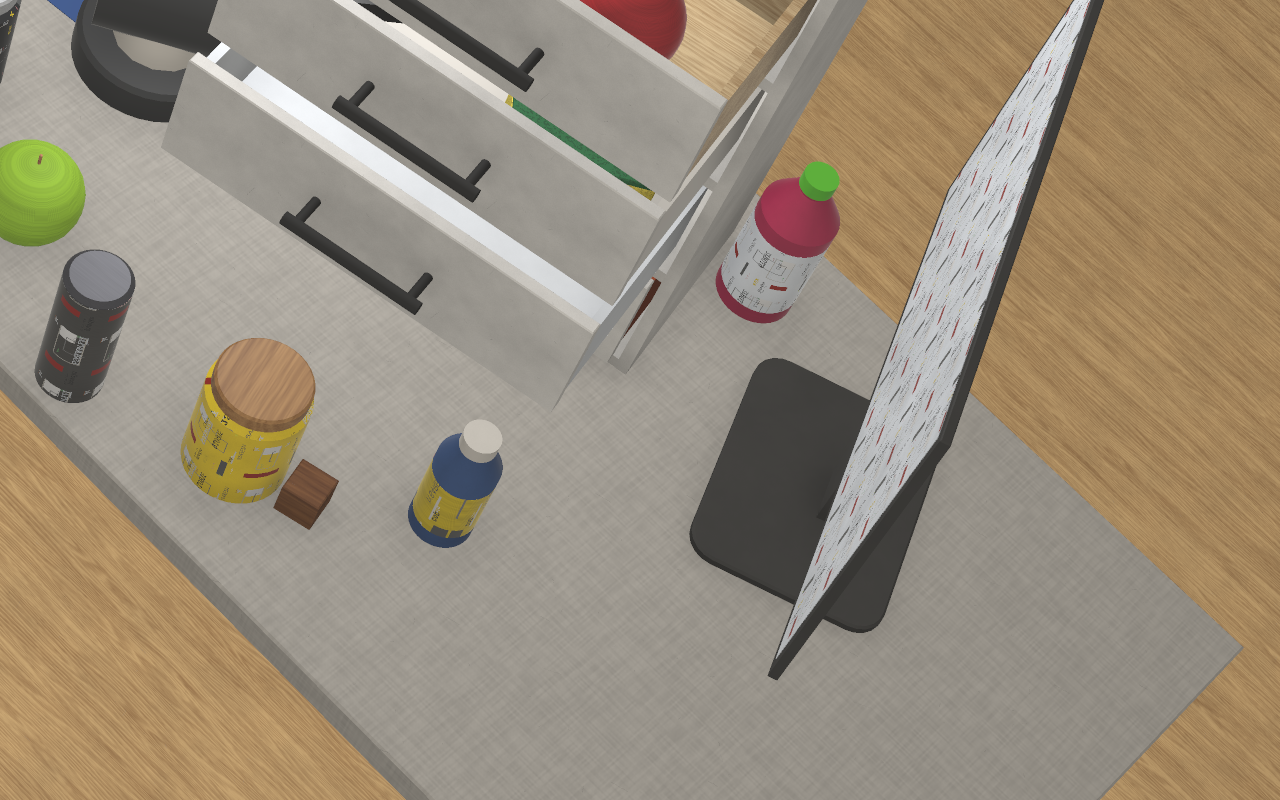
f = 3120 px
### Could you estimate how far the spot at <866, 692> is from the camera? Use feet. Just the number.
8.0

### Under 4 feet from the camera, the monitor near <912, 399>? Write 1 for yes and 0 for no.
0

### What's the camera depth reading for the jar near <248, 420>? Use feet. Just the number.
7.4

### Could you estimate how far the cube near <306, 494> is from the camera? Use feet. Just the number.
7.7

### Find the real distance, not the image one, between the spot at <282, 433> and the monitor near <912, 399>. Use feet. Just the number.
1.5

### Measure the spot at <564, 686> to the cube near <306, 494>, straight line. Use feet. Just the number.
0.8

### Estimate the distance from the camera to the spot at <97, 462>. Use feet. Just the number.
7.7

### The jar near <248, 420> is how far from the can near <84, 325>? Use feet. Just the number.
0.5

